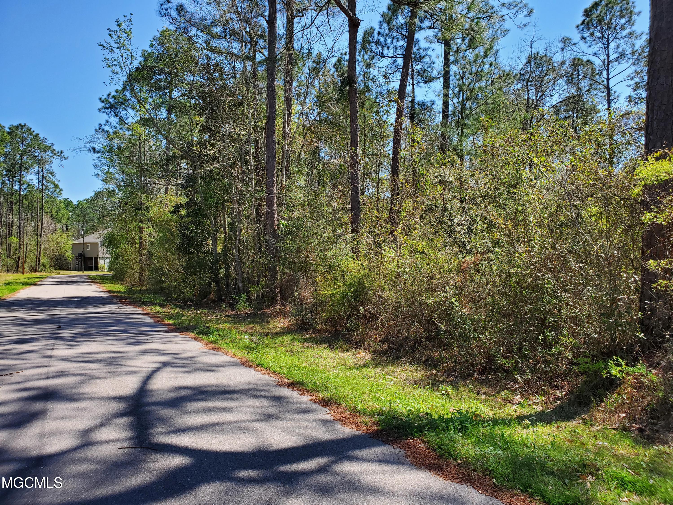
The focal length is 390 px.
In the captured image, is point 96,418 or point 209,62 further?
point 209,62

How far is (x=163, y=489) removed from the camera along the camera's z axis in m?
3.17

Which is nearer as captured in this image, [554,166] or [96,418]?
[96,418]

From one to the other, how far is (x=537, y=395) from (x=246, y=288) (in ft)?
48.7

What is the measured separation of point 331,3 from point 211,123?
736 cm

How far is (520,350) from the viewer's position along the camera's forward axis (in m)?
6.75

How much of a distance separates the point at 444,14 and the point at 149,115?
15.2 meters

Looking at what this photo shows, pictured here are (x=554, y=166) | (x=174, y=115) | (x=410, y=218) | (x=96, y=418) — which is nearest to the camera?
(x=96, y=418)

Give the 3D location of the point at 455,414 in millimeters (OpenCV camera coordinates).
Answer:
(1500, 2046, 4922)

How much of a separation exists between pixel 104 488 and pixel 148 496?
409 mm

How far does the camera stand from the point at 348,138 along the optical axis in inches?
961

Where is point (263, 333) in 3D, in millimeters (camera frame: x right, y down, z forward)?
(-2201, 2453, 11844)

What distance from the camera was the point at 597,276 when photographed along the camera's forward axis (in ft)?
18.9

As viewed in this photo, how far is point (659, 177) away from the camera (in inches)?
193

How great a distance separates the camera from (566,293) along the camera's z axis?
613 cm

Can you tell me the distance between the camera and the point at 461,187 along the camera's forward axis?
38.5 feet

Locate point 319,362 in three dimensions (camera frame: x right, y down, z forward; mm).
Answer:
(-359, 2334, 8266)

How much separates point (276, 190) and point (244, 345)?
10.1m

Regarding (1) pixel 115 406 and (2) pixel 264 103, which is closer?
(1) pixel 115 406

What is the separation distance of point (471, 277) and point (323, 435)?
5035 mm

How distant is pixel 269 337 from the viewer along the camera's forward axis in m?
11.3

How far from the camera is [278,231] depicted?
16.4m

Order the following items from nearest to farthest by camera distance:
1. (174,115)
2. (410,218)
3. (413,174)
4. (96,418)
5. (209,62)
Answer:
(96,418) → (410,218) → (413,174) → (209,62) → (174,115)
